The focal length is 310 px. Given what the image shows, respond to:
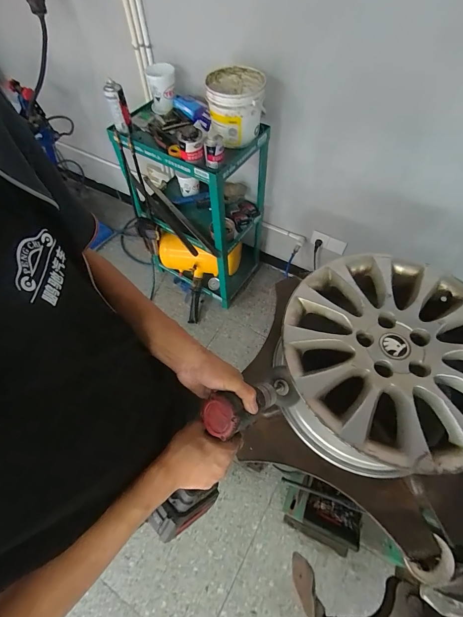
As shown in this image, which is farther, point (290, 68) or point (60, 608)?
point (290, 68)

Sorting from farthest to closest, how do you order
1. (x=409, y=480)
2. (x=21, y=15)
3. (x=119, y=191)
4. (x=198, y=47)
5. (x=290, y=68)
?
1. (x=119, y=191)
2. (x=21, y=15)
3. (x=198, y=47)
4. (x=290, y=68)
5. (x=409, y=480)

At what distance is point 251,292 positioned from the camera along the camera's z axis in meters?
1.80

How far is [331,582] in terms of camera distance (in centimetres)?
115.9

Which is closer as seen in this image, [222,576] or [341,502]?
[341,502]

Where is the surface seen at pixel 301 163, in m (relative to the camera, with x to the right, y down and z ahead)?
(0.313, -0.650, 1.370)

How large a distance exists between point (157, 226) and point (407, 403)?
1.27m

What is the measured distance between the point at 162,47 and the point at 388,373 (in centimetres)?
146.3

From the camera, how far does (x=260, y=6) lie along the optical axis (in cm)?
85.6

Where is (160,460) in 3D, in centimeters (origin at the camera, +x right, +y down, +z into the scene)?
(-9.3, 19.8, 40.2)

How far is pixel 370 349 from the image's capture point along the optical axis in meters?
0.61

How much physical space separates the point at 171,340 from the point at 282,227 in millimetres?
1367

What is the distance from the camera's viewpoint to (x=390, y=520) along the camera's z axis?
0.65 m

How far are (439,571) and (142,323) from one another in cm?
100.5

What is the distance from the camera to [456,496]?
67.6cm

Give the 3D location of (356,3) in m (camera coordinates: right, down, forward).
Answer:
(0.272, -0.666, 0.662)

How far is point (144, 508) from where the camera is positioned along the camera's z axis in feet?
1.23

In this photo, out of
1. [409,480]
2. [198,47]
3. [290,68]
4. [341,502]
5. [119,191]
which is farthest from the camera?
[119,191]

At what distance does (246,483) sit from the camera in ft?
4.33

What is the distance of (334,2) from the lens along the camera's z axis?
0.69 meters

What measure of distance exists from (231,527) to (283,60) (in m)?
1.74

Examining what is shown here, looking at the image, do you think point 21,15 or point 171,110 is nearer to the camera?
point 171,110

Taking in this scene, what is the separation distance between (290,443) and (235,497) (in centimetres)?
75.4
